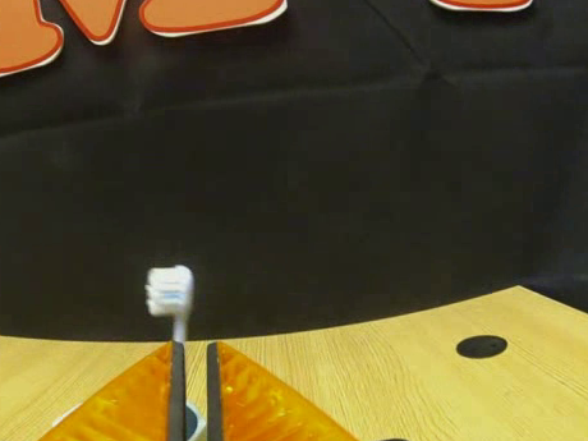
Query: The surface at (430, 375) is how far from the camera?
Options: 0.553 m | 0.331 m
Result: 0.331 m
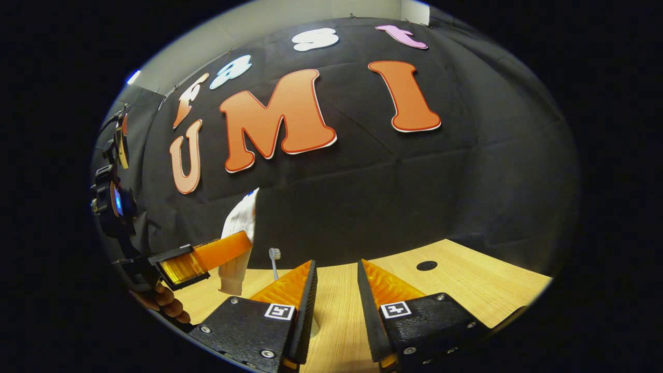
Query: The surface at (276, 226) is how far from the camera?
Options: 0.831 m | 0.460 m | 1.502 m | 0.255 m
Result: 0.460 m
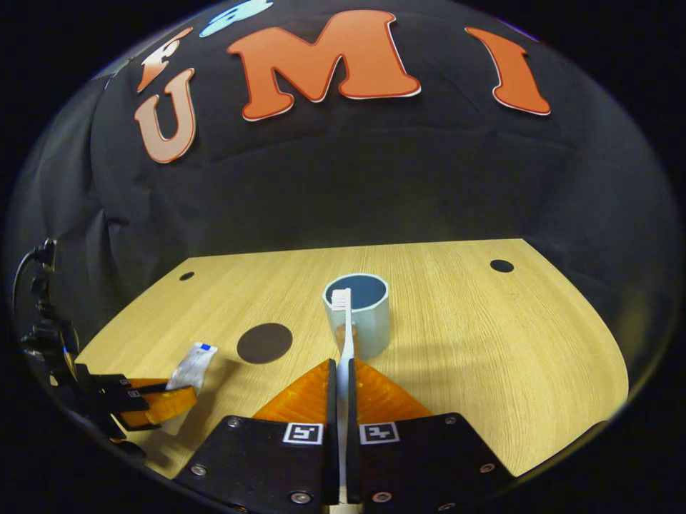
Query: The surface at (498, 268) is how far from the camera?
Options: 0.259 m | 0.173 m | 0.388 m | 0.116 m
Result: 0.388 m
